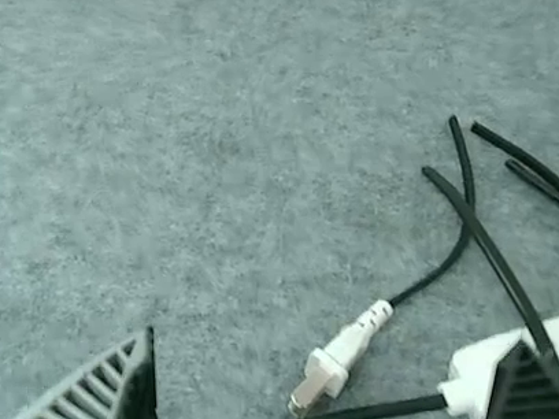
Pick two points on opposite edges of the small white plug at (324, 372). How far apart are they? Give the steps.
Physical span ≈ 4.9 cm
Opposite edges: (296, 417), (365, 311)
Span in the image = √((365 - 296)² + (417 - 311)²) = 126 px
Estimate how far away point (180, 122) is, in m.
0.307
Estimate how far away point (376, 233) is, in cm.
26.7
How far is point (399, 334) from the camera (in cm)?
24.2
